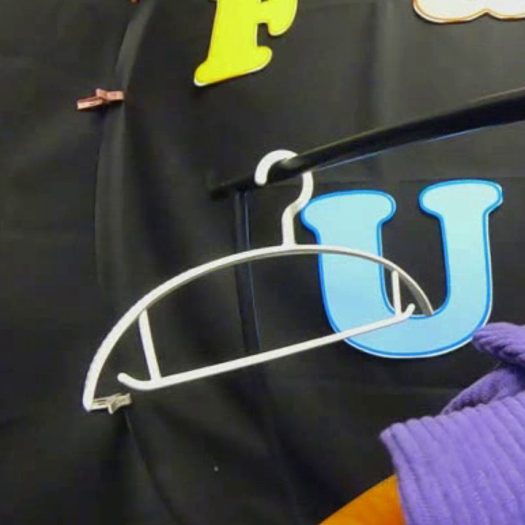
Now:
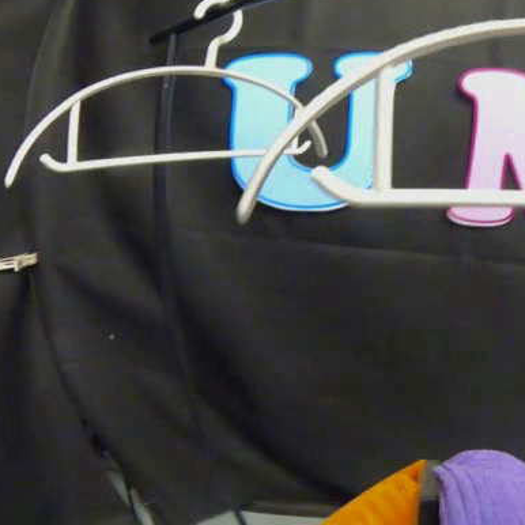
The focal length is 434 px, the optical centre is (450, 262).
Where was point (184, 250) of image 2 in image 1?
[285, 396]
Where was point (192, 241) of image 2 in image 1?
[292, 388]
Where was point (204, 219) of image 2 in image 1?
[303, 366]
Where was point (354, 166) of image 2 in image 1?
[456, 309]
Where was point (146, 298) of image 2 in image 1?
[248, 438]
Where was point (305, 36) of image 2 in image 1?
[381, 167]
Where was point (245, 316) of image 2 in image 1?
[358, 458]
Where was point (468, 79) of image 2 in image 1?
out of view
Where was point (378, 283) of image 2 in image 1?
hidden
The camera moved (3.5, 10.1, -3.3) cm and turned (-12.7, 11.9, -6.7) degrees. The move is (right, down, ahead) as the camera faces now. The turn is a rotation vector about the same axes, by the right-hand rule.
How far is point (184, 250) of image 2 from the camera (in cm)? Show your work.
Same point in image 1: (285, 396)
Lens distortion: too large to triangulate
Depth by eye ≈ 72.0 cm
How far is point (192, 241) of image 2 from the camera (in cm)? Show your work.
Same point in image 1: (292, 388)
Lens distortion: too large to triangulate
Depth by eye ≈ 71.6 cm
